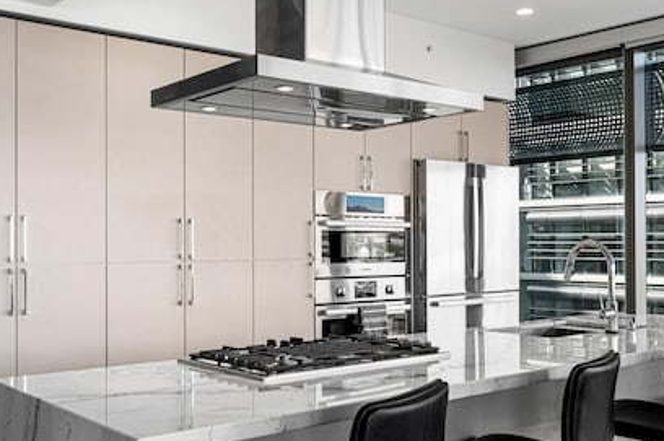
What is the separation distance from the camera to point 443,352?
9.26 feet

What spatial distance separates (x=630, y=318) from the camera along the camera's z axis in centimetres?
392

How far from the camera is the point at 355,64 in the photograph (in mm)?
2874

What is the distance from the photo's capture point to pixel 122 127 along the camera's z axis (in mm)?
4076

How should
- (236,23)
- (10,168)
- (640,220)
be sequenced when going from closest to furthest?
(10,168) → (236,23) → (640,220)

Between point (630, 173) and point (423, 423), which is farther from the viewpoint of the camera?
point (630, 173)

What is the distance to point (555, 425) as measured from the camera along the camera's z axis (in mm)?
3216

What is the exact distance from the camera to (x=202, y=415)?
191cm

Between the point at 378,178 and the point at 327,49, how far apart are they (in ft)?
7.61

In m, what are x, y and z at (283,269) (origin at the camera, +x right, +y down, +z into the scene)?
(-0.27, 0.27, 4.60)

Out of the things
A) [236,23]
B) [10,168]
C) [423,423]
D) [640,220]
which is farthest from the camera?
[640,220]

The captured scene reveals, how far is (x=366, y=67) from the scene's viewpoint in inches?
115

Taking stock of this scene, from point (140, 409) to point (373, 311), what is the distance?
309 cm

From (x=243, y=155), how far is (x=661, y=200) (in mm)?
2745

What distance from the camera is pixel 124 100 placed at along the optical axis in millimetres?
4085

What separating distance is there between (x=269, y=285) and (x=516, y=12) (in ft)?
7.45

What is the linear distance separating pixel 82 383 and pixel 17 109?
1.82 m

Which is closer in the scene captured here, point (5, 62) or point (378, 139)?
point (5, 62)

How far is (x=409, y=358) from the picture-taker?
8.72 ft

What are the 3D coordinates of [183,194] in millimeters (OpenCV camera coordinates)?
(-756, -131, 4244)

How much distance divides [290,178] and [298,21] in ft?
6.23

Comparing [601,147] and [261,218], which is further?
[601,147]

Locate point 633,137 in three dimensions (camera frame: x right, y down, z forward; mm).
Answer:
(1978, -545, 5283)
